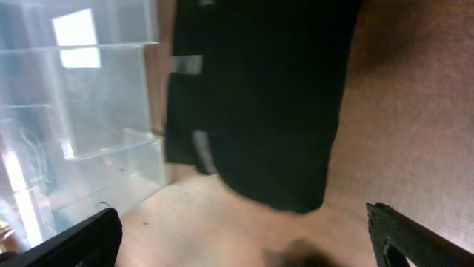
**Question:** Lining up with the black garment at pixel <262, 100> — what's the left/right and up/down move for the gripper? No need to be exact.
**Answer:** Right by 2 centimeters, up by 3 centimeters.

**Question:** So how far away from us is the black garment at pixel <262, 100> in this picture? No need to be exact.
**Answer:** 14 centimeters.

